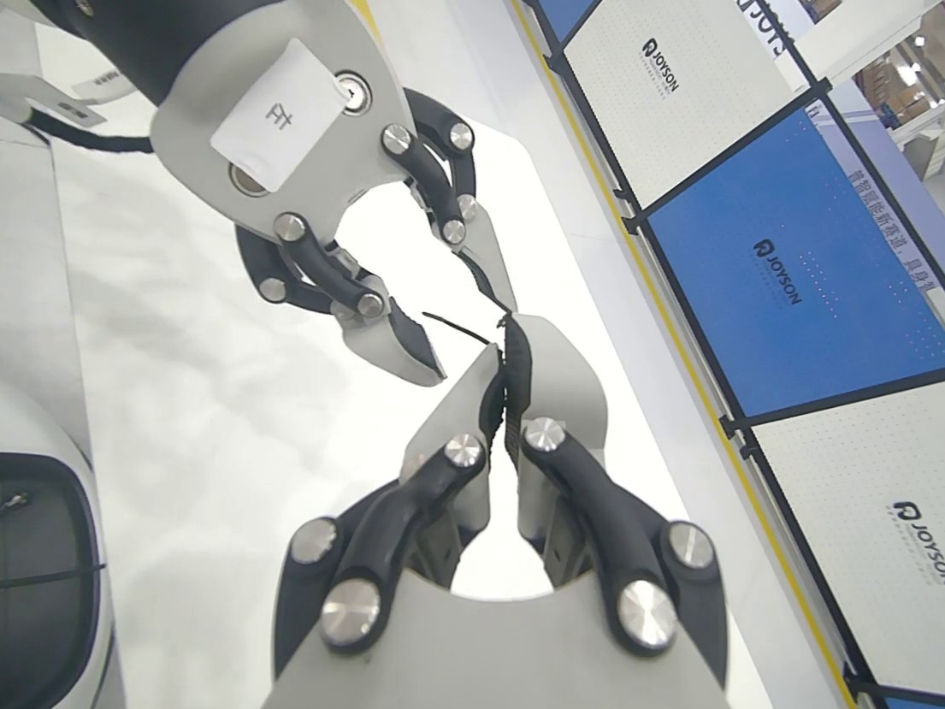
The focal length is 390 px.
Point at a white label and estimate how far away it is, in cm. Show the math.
Pixel: (290, 107)
Opposite edges: (240, 168), (323, 66)
Apparent size = √((323 − 240)² + (168 − 66)²) = 132 px
True size ≈ 4.3 cm
Depth = focal length × true size / apparent size = 390 × 4.3 / 132 = 12.7 cm
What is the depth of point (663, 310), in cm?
227.1
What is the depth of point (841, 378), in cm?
184.1
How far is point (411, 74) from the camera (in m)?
1.67
